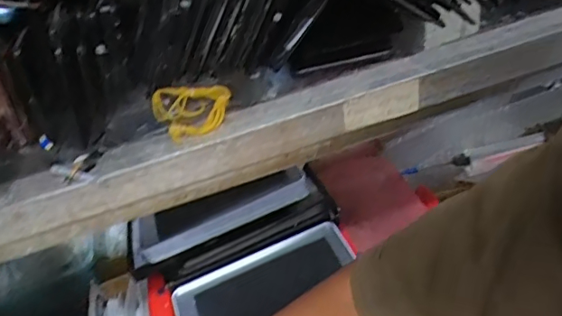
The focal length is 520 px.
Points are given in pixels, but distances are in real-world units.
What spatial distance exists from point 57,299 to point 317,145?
56.7 cm

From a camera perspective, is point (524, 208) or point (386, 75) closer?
point (524, 208)

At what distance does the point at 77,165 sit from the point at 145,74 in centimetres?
7.6

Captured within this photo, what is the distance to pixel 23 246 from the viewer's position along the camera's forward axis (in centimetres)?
31.6

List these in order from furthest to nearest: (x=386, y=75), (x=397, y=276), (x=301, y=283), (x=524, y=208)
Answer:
1. (x=301, y=283)
2. (x=386, y=75)
3. (x=397, y=276)
4. (x=524, y=208)

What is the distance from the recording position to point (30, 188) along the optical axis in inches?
12.18

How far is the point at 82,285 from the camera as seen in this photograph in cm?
73.6

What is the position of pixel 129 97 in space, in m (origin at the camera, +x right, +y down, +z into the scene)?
(-0.103, -0.041, 0.349)

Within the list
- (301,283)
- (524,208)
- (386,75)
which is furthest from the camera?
(301,283)

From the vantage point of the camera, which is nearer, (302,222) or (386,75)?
(386,75)

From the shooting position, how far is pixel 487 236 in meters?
0.255

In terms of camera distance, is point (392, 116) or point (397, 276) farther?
point (392, 116)

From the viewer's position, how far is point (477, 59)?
31.4 cm

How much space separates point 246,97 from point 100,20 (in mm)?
106

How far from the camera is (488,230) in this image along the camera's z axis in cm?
25.6

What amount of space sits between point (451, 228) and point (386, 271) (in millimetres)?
45

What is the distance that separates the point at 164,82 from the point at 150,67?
0.54 inches

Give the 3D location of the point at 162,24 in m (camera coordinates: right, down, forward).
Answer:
(-0.075, -0.084, 0.325)

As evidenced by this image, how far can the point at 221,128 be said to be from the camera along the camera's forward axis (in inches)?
12.32

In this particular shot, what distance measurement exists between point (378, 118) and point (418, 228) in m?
0.074

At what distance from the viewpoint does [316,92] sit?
1.055ft

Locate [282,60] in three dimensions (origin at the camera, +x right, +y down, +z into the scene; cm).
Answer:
(0.1, -6.4, 34.2)

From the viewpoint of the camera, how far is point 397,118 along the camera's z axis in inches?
12.95
